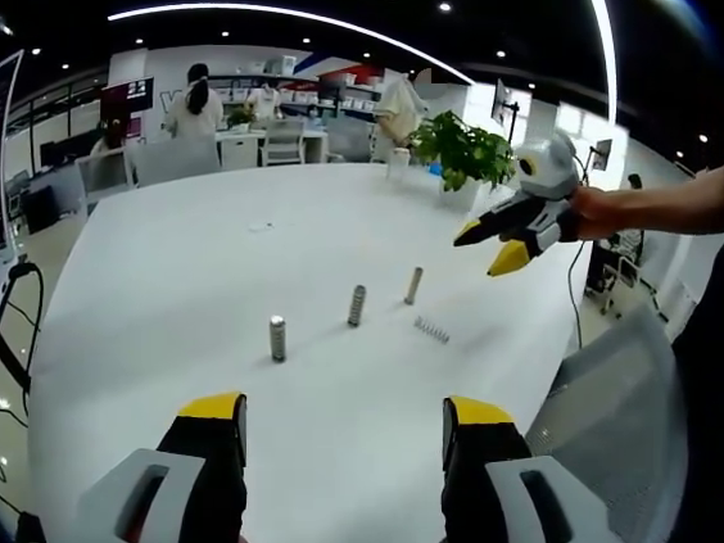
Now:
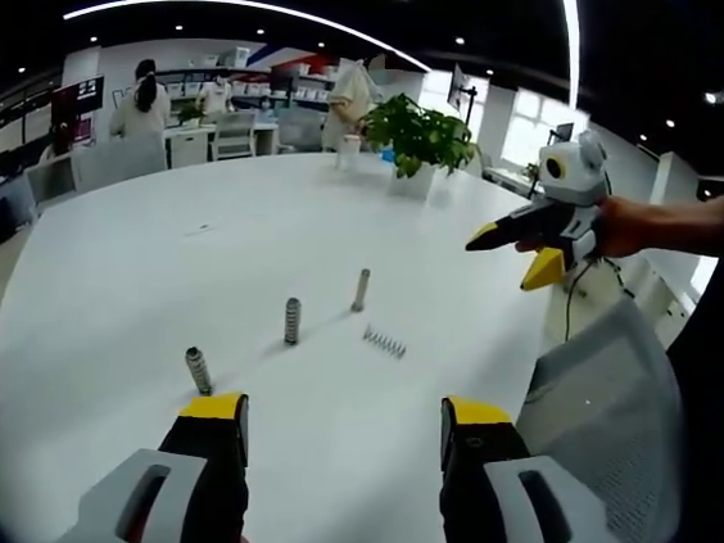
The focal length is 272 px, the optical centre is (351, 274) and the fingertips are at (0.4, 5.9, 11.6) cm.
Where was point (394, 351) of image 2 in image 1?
[440, 338]
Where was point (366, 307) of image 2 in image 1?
[416, 302]
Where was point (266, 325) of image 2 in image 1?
[331, 309]
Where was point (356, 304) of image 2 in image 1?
[408, 298]
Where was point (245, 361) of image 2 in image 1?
[314, 336]
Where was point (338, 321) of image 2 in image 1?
[392, 311]
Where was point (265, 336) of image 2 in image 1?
[330, 318]
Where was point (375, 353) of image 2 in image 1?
[423, 340]
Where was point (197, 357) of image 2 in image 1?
[280, 324]
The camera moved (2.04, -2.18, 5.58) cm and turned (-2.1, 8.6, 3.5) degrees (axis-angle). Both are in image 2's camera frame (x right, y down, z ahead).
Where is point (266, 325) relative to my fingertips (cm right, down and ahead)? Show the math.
In image 1: (331, 309)
Lens distortion: too large to triangulate
Depth ≈ 30.2 cm
Right of the camera ≈ -9.9 cm
Down from the camera ≈ 5.9 cm
Offset = (right, down, depth) − fingertips = (-9.9, 5.9, 30.2) − (0.4, 5.9, 11.6) = (-10.3, 0.0, 18.6) cm
Would the fingertips close on that exact spot? no
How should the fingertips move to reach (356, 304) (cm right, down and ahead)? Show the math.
In image 1: (408, 298)
Lens distortion: small
Without the rotation = (408, 298) rotated by (2.1, -8.6, -3.5) degrees = (367, 285)
Shift in y = 285 − 304 = -19 px
Pixels from centre = 285 − 274 = 11 px
Depth = (focal length × move down − pixels from centre × move ahead) / shift = (272 × (-2.18) − 11 × 5.58) / (-19) = (-592.96 − 61.38) / (-19) = -654.34 / (-19) = 34.4 cm
Right of the camera = (x − centre x) × depth / focal length = (356 − 351) × 34.4 / 272 = 0.6 cm
Down from the camera = (y − centre y) × depth / focal length = (304 − 274) × 34.4 / 272 = 3.8 cm
Offset = (right, down, depth) − fingertips = (0.6, 3.8, 34.4) − (0.4, 5.9, 11.6) = (0.2, -2.1, 22.8) cm
Would the fingertips close on that exact spot? no
